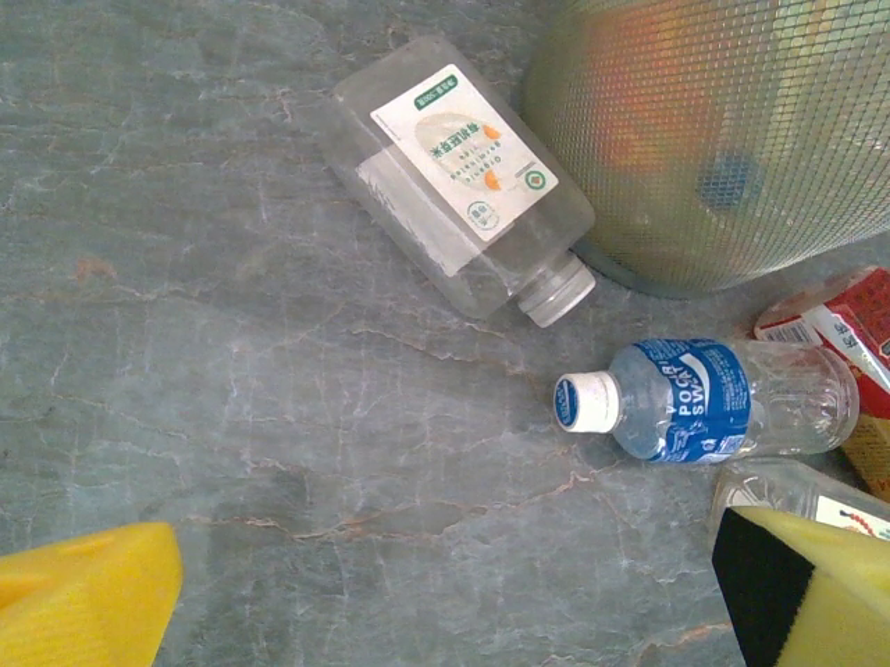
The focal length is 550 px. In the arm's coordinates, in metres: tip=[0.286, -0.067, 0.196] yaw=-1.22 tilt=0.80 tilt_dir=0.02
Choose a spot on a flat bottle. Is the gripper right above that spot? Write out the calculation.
Flat bottle: pixel (452, 174)
Spot straight below the gripper: (332, 514)
Gap right in the image: about 0.047 m
Gap up in the image: about 0.163 m
Image right, in the arm's axes = (cos(yaw), sin(yaw)) = (cos(-1.22), sin(-1.22)) = (0.344, -0.939)
Image up, in the arm's axes = (-sin(yaw), cos(yaw)) = (0.939, 0.344)
Move = gap right * image right + gap up * image up = 0.047 * (0.344, -0.939) + 0.163 * (0.939, 0.344) = (0.169, 0.012) m
New position = tip + move = (0.286, -0.067) + (0.169, 0.012) = (0.455, -0.055) m
Distance to move = sqrt(0.169^2 + 0.012^2) = 0.169 m
Lined up (within 0.02 m)? 0.169 >= 0.02, so no
